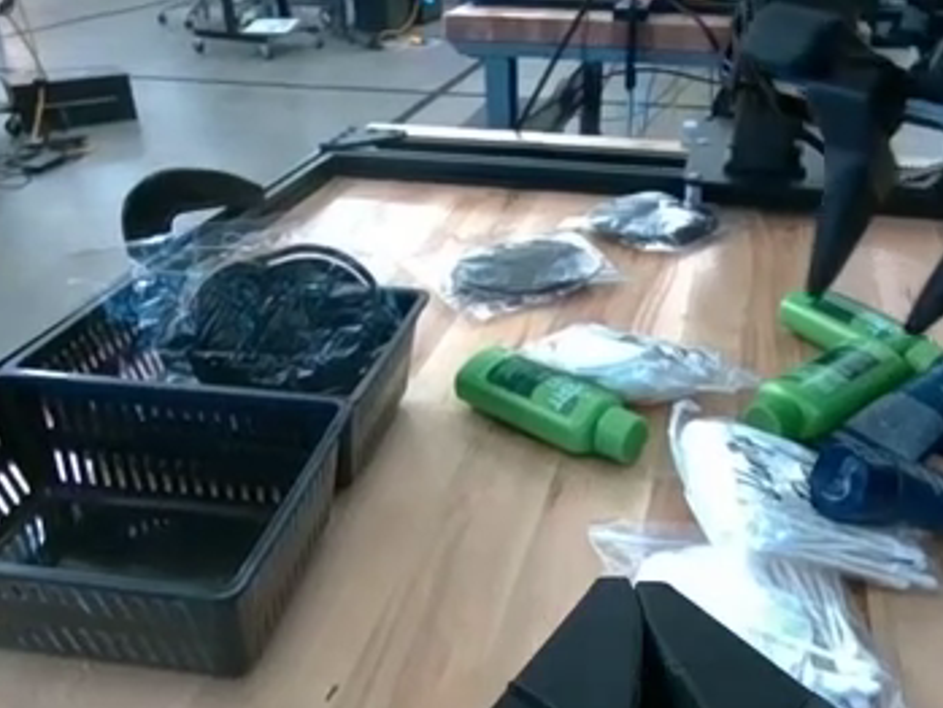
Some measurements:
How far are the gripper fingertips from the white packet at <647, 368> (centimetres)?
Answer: 34.2
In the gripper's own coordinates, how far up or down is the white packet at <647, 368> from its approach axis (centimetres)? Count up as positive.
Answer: -4.2
